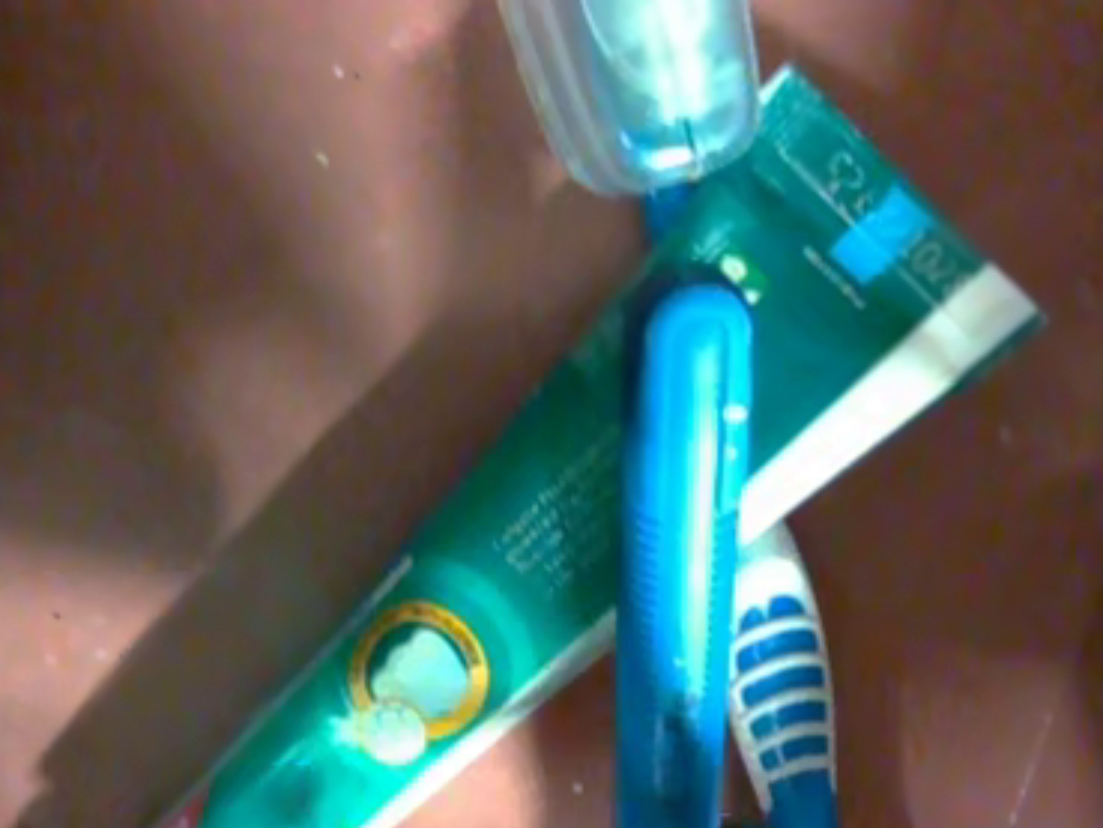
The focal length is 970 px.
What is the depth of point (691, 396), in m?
0.09
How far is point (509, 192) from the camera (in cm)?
11.1
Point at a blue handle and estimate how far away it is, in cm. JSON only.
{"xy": [691, 393], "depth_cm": 8.8}
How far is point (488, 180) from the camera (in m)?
0.11
